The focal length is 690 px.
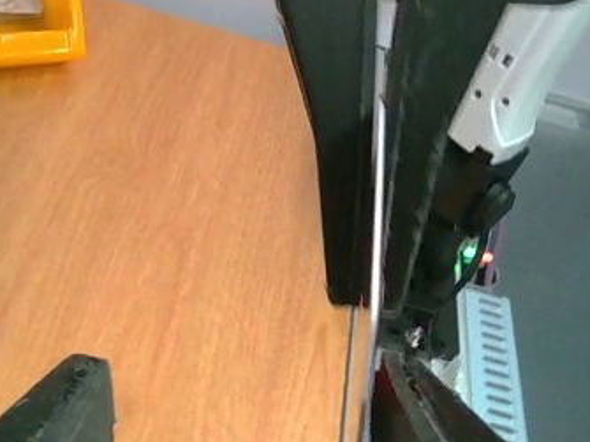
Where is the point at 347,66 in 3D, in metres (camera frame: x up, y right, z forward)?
(0.026, 0.009, 0.113)

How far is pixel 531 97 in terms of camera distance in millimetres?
446

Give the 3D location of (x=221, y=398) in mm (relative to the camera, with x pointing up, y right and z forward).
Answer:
(-118, -50, 471)

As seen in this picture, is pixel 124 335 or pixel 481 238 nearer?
pixel 124 335

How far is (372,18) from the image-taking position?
0.362ft

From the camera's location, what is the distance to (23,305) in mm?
475

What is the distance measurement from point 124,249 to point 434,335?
243mm

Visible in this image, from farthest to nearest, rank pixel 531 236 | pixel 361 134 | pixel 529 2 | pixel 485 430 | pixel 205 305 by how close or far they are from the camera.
pixel 531 236
pixel 205 305
pixel 529 2
pixel 361 134
pixel 485 430

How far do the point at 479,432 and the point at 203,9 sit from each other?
760 mm

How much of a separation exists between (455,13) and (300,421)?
405 mm

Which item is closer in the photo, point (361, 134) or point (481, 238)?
point (361, 134)

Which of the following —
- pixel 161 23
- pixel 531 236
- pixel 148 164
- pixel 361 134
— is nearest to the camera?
pixel 361 134

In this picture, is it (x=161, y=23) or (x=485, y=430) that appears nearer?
(x=485, y=430)

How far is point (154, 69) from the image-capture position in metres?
0.68

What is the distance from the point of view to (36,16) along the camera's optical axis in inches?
26.04

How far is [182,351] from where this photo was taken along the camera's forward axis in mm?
485

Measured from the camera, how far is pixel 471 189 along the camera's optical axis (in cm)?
48.3

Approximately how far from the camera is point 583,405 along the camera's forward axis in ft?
1.78

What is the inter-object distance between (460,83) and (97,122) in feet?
1.79

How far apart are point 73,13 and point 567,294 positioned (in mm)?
508

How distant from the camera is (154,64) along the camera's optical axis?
68.8 centimetres

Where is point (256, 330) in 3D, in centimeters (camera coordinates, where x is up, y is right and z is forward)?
(-7.9, -2.9, 51.4)

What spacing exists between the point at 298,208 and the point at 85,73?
0.824 feet
